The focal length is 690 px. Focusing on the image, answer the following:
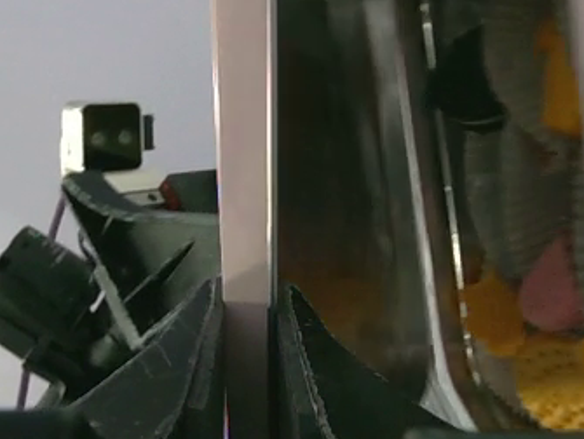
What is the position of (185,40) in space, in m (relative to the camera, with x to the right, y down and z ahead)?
(-0.107, -0.178, 0.679)

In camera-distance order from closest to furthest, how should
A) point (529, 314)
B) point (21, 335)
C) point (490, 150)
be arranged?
1. point (529, 314)
2. point (490, 150)
3. point (21, 335)

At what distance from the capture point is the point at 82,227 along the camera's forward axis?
1.110 feet

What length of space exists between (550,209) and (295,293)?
0.135 metres

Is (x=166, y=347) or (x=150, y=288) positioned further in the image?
(x=150, y=288)

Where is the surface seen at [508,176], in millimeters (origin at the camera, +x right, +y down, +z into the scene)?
(77, -15, 250)

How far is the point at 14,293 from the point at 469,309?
10.32 inches

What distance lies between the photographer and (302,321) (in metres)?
0.117

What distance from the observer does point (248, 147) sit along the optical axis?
114 mm

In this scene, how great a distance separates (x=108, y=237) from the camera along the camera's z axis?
335 mm

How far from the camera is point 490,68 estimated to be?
24.3 cm

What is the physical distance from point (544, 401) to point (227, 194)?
173mm

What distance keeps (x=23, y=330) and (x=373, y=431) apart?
385mm

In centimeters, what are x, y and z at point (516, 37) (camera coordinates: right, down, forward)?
(7.7, -6.2, 23.7)

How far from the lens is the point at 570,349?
0.221 metres

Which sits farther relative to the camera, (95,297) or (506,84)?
(95,297)

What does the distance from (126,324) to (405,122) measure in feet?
0.513

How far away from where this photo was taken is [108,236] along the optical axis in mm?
334

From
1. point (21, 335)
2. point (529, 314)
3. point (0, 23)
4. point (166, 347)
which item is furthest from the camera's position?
point (0, 23)

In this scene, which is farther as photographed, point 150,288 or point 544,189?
point 150,288

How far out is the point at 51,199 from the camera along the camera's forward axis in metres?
0.709

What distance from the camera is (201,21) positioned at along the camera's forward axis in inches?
26.58

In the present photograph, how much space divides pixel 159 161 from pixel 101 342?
32.1 cm
